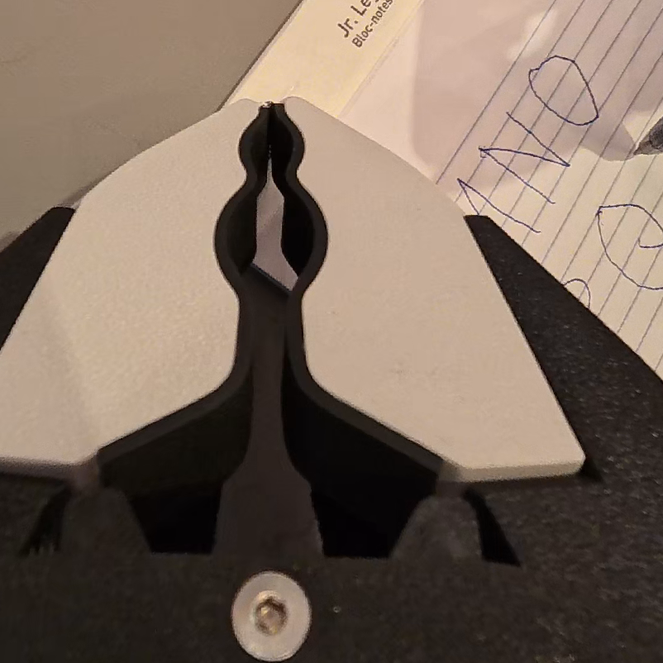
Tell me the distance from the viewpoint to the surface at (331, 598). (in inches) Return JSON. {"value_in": 2.3}
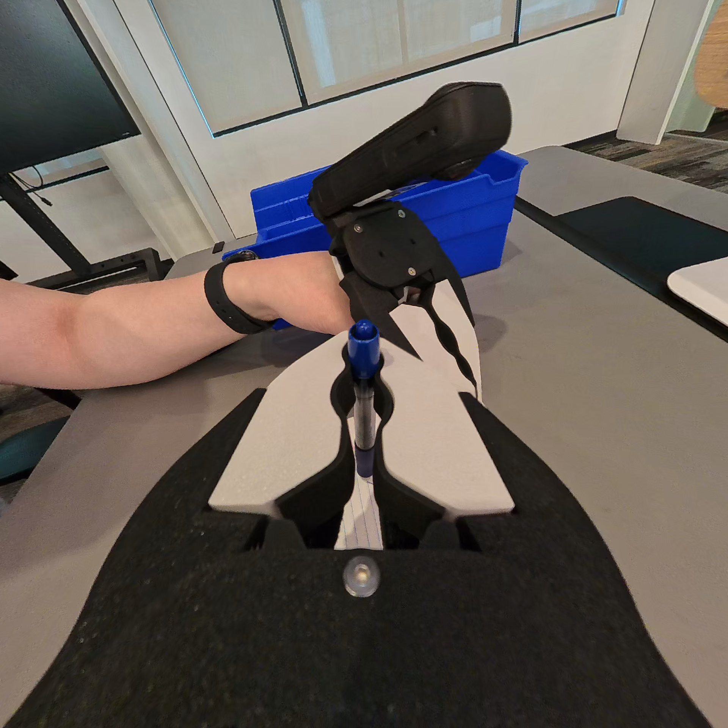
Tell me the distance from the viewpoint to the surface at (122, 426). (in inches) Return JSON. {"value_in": 11.7}
